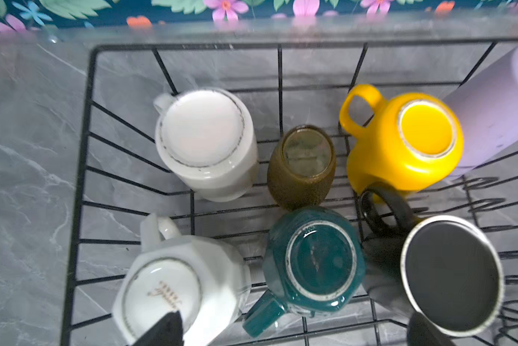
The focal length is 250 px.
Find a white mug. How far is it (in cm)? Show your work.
Pixel: (205, 136)
Edges: (158, 151), (255, 140)
Size in the image = sqrt((255 - 158)**2 + (151 - 140)**2) = 98 px
Physical size ~ 7.9 cm
Depth = focal length * physical size / size in the image = 250 * 7.9 / 98 = 20.2 cm
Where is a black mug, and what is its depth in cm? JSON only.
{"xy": [433, 272], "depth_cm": 18.3}
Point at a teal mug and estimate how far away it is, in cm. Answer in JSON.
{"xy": [314, 260], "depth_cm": 16.0}
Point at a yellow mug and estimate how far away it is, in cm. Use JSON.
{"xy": [405, 153], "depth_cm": 20.2}
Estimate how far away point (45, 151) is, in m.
0.298
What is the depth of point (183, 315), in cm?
14.8
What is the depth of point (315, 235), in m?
0.164
